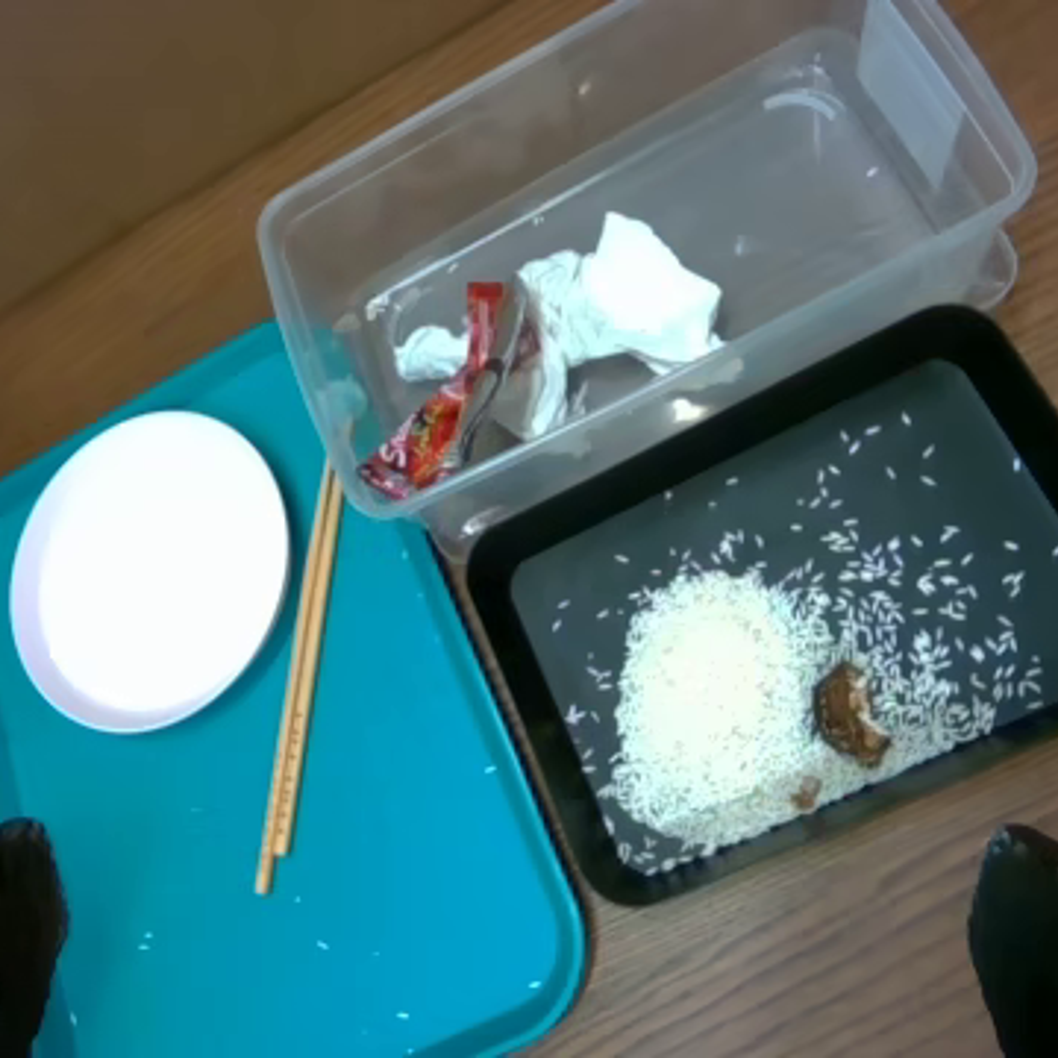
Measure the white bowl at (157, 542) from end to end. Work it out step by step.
Physical span ≈ 18.8 cm
Edge pixels: (148, 415), (148, 730)
Apparent span = 730 - 415 = 315 px
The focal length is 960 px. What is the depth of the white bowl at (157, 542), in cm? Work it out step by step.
Distance from the camera = focal length · physical span / apparent span = 960 · 18.8 / 315 = 57.3 cm
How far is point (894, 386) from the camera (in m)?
0.462
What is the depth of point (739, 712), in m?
0.445
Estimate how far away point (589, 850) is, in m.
0.444
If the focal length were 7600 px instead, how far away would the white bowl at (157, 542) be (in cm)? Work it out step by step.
Distance from the camera = focal length · physical span / apparent span = 7600 · 18.8 / 315 = 453.6 cm
